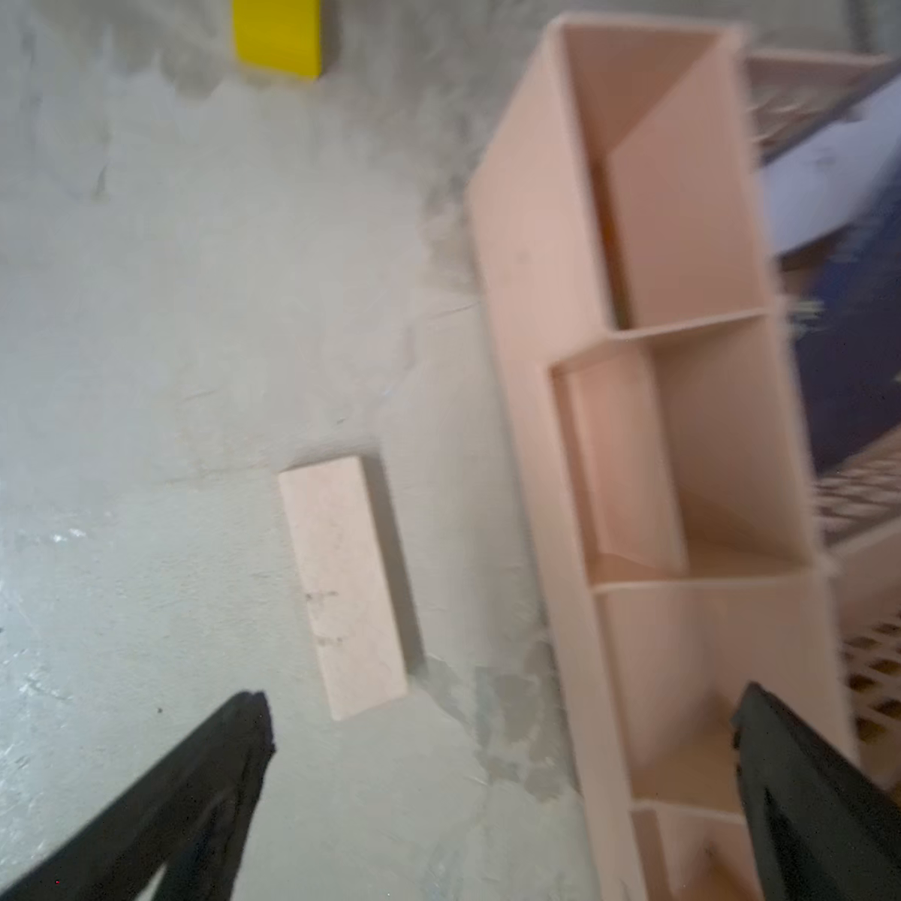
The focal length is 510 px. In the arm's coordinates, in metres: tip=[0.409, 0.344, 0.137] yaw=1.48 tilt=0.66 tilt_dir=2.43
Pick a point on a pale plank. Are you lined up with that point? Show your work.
Pale plank: pixel (345, 597)
Where the gripper would land if lowered straight down: (388, 601)
Error right in the image ≈ -0.016 m
Error up in the image ≈ 0.003 m
Image right, in the arm's axes = (cos(yaw), sin(yaw)) = (cos(1.48), sin(1.48)) = (0.091, 0.996)
Image up, in the arm's axes = (-sin(yaw), cos(yaw)) = (-0.996, 0.091)
Move = error right × image right + error up × image up = -0.016 × (0.091, 0.996) + 0.003 × (-0.996, 0.091) = (-0.004, -0.016) m
Target = tip + move = (0.409, 0.344) + (-0.004, -0.016) = (0.405, 0.328) m
Length of the move = √((-0.004)² + (-0.016)²) = 0.016 m
Lined up (within 0.02 m)? 0.016 < 0.02, so yes
